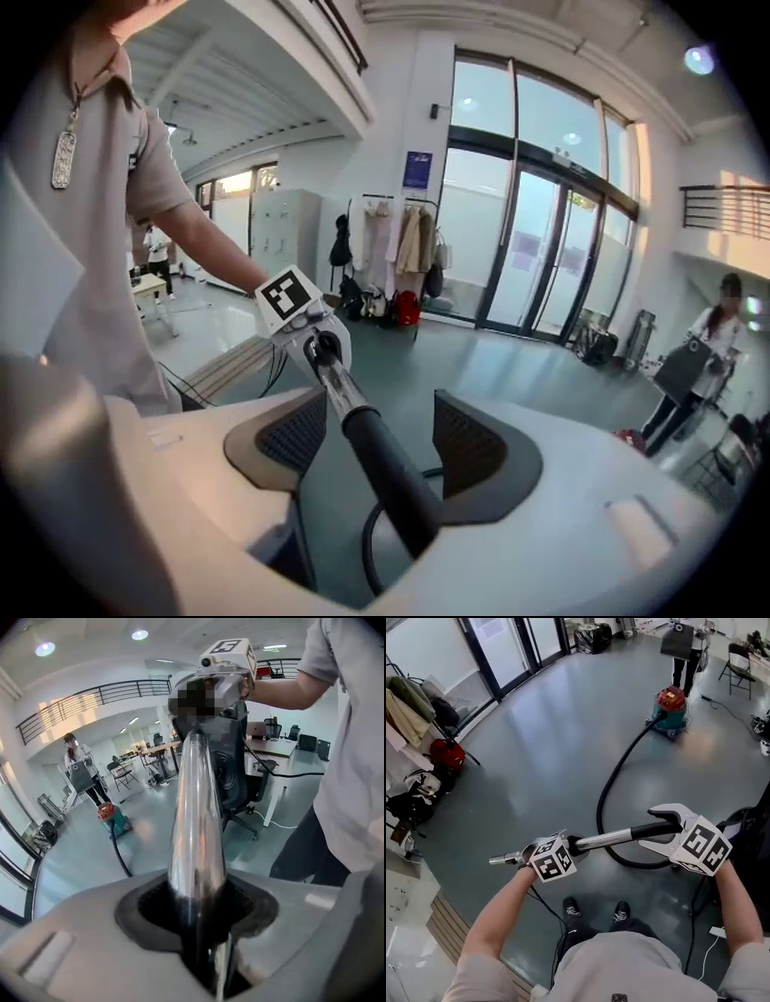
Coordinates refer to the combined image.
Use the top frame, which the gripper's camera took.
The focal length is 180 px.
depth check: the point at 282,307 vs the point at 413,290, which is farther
the point at 413,290

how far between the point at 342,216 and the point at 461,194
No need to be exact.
1.5 m

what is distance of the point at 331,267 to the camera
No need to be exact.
2.5 m

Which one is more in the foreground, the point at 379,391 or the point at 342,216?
the point at 379,391

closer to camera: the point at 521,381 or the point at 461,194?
the point at 521,381

